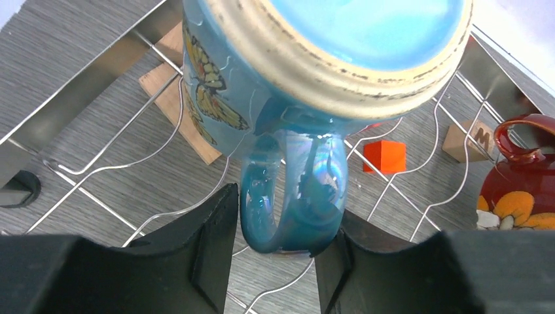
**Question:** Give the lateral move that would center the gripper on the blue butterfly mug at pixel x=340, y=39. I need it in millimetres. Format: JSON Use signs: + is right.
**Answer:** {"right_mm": 17}

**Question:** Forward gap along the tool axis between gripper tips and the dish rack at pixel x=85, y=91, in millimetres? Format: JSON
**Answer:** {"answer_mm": 34}

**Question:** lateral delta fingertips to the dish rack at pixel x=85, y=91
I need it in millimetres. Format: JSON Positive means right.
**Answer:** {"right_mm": -94}

